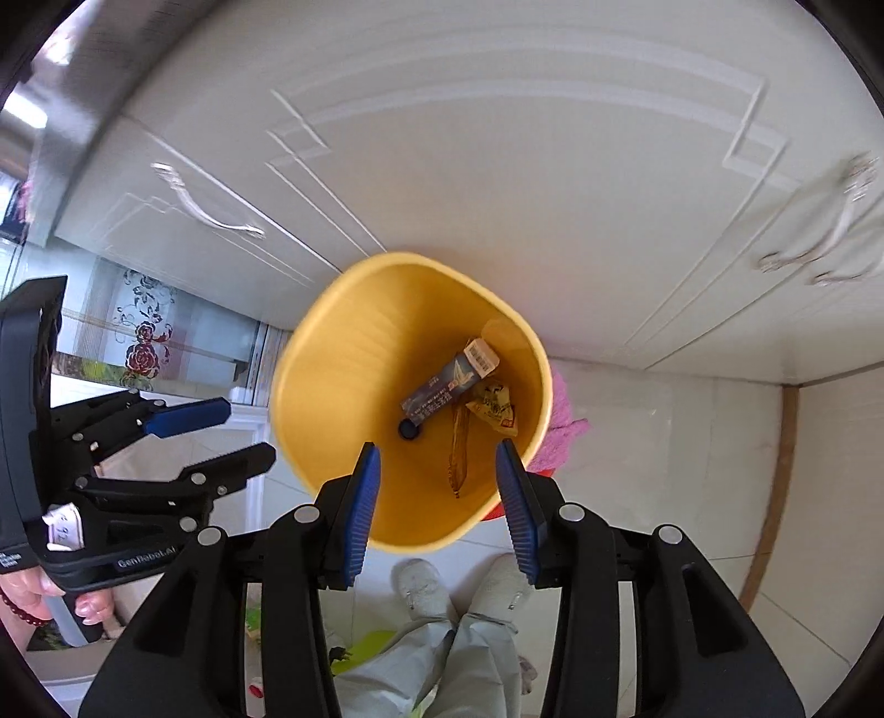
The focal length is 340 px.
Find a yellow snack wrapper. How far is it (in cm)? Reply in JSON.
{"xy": [492, 407], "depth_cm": 40.4}
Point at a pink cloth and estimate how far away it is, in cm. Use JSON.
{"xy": [563, 429], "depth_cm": 43.2}
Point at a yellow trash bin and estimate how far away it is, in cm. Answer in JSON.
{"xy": [397, 315], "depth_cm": 35.2}
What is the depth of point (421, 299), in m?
0.331
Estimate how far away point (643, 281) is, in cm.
24.5
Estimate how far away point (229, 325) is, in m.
0.761
